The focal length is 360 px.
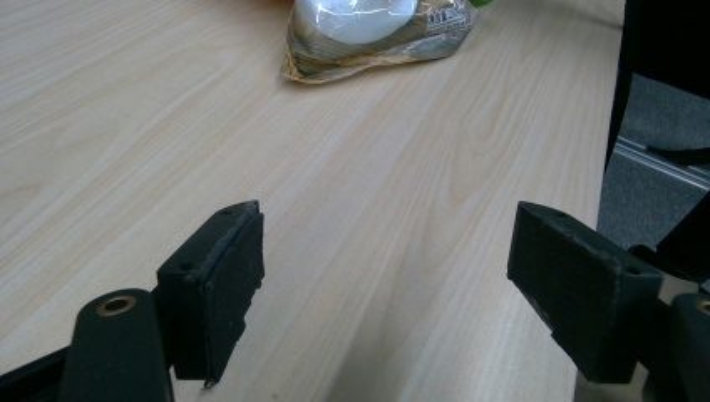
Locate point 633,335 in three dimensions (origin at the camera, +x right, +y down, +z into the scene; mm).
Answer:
(53, 26, 69)

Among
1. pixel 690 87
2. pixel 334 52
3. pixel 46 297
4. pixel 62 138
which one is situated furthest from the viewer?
pixel 690 87

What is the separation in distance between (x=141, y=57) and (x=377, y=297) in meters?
0.20

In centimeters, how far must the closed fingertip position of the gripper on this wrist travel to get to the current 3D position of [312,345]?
5.8

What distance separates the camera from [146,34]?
0.23 metres

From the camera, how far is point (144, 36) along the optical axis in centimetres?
23.2

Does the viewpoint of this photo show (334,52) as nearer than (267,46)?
Yes

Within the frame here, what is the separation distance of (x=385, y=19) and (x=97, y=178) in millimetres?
180

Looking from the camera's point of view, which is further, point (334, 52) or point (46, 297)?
point (334, 52)

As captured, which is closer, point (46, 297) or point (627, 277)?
point (627, 277)

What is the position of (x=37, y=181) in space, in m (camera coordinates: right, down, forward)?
(-0.144, -0.009, 0.163)

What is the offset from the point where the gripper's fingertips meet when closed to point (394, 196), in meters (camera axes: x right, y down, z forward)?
(0.010, -0.010, 0.068)

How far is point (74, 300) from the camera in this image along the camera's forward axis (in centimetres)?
13.6

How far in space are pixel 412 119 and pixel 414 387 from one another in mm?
144

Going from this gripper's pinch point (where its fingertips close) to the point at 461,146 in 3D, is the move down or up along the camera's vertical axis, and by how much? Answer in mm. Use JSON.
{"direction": "up", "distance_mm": 39}

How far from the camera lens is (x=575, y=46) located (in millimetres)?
289

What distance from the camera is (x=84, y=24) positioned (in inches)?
9.14

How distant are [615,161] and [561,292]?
1377 millimetres

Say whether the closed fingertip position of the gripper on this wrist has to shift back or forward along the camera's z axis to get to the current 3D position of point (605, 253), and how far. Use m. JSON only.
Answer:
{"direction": "back", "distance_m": 0.042}

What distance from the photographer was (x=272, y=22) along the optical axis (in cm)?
25.7

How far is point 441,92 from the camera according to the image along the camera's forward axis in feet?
0.77

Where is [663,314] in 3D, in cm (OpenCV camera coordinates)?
(5.7, 2.1, 6.7)

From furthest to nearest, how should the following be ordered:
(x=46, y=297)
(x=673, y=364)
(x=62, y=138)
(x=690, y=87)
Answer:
(x=690, y=87) → (x=62, y=138) → (x=46, y=297) → (x=673, y=364)

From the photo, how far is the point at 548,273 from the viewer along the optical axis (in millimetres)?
86

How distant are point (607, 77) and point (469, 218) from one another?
0.613 ft

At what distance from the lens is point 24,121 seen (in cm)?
18.2
